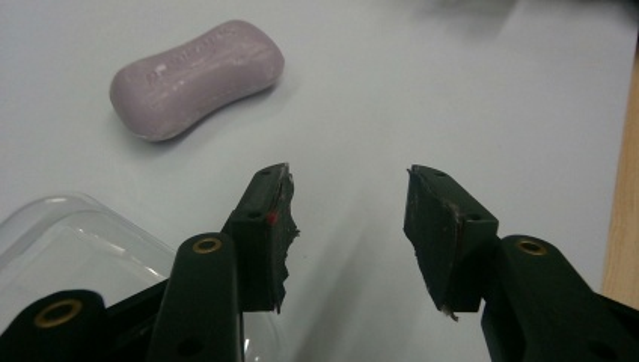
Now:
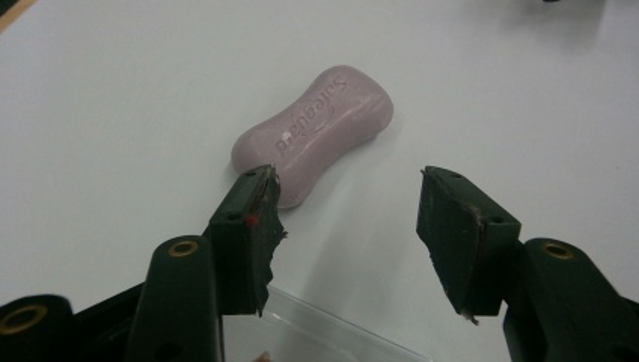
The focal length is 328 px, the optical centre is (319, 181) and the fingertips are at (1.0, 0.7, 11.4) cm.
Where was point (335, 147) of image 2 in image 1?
[212, 88]
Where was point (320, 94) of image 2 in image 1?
[207, 38]
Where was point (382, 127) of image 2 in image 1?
[267, 78]
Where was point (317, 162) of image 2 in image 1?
[188, 97]
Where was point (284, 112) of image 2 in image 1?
[169, 51]
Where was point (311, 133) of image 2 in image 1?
[186, 69]
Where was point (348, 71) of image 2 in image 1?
[243, 23]
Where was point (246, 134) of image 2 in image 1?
[126, 67]
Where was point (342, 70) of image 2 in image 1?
[237, 22]
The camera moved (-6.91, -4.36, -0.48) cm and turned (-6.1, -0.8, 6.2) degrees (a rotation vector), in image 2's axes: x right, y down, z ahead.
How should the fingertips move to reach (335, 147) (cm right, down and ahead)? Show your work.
Same point in image 1: (212, 88)
Lens distortion: small
With the camera's turn undone = (212, 88) rotated by (6.1, 0.8, -6.2) degrees = (202, 62)
Disparity in x = 202 - 335 = -133 px
Pixels from centre = 202 - 319 = -117 px
Depth = (focal length · move right - pixels from centre · move ahead) / disparity = (328 · (-6.91) - (-117) · (-0.48)) / (-133) = (-2266.48 - 56.16) / (-133) = -2322.64 / (-133) = 17.5 cm
Right of the camera = (x - centre x) · depth / focal length = (335 - 319) · 17.5 / 328 = 0.9 cm
Down from the camera = (y - centre y) · depth / focal length = (147 - 181) · 17.5 / 328 = -1.8 cm
Offset = (right, down, depth) - fingertips = (0.9, -1.8, 17.5) - (1.0, 0.7, 11.4) = (-0.1, -2.5, 6.1) cm
Between the fingers? no
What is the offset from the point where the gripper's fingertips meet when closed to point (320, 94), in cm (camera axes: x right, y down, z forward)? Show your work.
Same point in image 1: (207, 38)
Lens distortion: small
With the camera's turn undone = (207, 38) rotated by (6.1, 0.8, -6.2) degrees = (189, 9)
Disparity in x = 189 - 320 = -131 px
Pixels from centre = 189 - 319 = -130 px
Depth = (focal length · move right - pixels from centre · move ahead) / disparity = (328 · (-6.91) - (-130) · (-0.48)) / (-131) = (-2266.48 - 62.4) / (-131) = -2328.88 / (-131) = 17.8 cm
Right of the camera = (x - centre x) · depth / focal length = (320 - 319) · 17.8 / 328 = 0.1 cm
Down from the camera = (y - centre y) · depth / focal length = (94 - 181) · 17.8 / 328 = -4.7 cm
Offset = (right, down, depth) - fingertips = (0.1, -4.7, 17.8) - (1.0, 0.7, 11.4) = (-0.9, -5.4, 6.4) cm
Between the fingers? no
